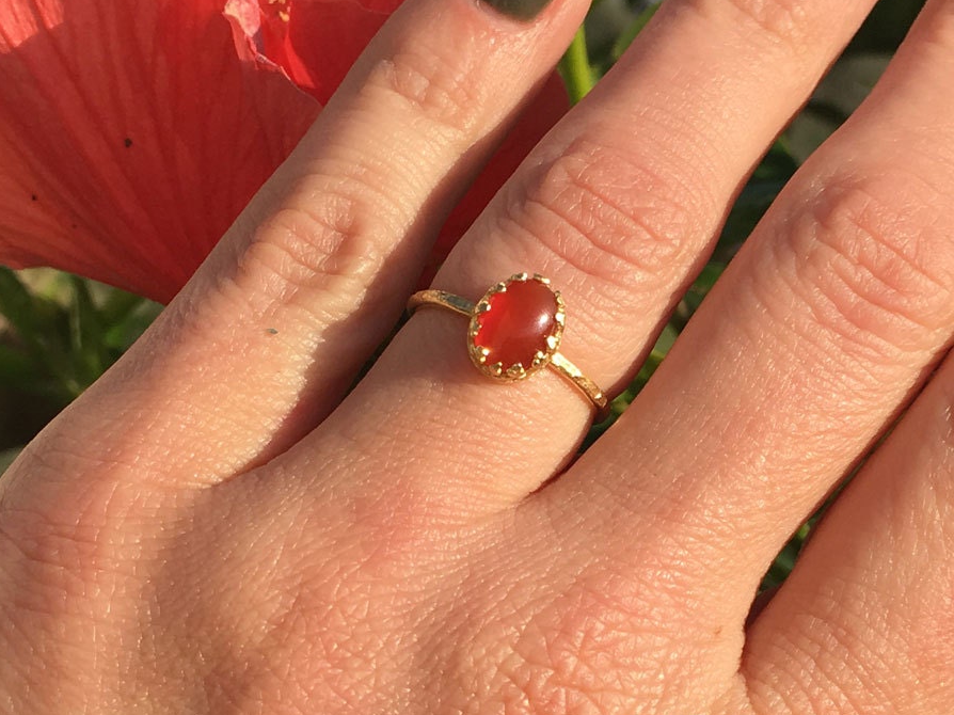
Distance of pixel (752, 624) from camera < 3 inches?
No
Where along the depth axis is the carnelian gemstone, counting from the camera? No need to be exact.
6 inches
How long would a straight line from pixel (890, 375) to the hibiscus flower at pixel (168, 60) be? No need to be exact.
3 inches
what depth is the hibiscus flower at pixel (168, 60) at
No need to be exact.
6 inches
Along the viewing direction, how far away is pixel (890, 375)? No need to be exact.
6 inches
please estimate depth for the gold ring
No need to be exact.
6 inches
